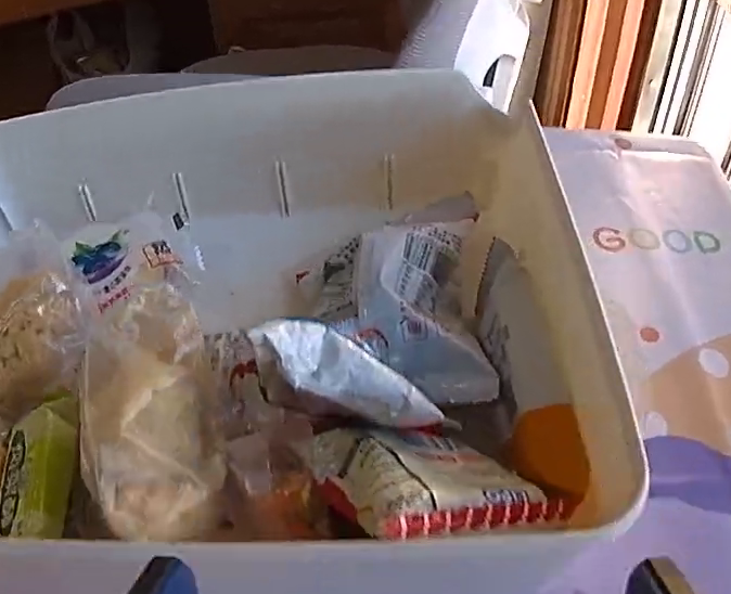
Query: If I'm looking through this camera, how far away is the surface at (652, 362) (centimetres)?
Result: Around 30.4 cm.
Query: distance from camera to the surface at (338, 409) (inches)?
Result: Around 8.5 in.
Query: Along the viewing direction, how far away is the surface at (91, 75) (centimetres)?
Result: Around 136.8 cm.
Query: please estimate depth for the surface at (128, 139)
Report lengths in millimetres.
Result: Around 345 mm.
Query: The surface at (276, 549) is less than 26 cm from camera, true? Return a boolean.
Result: True
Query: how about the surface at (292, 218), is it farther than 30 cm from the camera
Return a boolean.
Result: True
